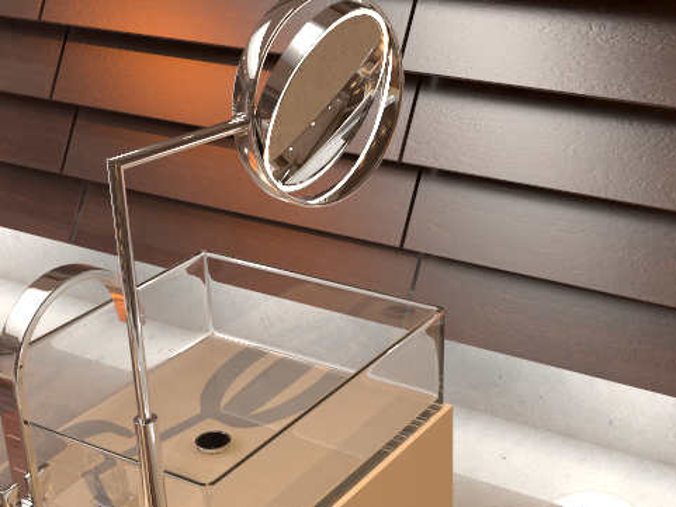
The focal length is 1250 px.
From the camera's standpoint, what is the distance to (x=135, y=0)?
2.83m

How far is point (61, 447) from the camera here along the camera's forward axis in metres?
1.14

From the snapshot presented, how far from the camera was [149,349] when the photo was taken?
1.47 m

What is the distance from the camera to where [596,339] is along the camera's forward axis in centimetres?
246

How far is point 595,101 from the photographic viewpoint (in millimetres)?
2344

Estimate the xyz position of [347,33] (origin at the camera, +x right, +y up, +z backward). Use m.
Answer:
(0.01, 0.18, -1.02)

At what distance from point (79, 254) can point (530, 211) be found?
1483 mm

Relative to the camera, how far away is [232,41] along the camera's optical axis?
2.68 meters

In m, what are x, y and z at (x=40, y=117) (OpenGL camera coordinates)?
(-0.75, 0.34, -3.19)

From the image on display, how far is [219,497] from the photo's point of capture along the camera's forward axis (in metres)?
1.06

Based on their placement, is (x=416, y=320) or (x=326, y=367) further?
(x=326, y=367)

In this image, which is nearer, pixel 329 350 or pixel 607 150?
pixel 329 350

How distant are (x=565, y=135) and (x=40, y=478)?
1.49 metres

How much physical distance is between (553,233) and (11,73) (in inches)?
57.5

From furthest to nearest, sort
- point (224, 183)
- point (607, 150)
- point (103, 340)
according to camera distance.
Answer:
point (224, 183), point (607, 150), point (103, 340)

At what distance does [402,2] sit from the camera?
2.48 metres

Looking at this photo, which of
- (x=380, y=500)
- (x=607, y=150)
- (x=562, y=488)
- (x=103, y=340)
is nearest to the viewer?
(x=380, y=500)

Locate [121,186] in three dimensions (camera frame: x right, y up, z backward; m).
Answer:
(-0.16, 0.05, -0.92)

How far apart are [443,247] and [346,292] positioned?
1162 millimetres

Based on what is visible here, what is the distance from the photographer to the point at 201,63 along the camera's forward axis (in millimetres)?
2833

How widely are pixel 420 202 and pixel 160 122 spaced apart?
74 centimetres

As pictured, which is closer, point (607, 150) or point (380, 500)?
point (380, 500)

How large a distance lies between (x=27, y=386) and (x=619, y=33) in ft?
4.45
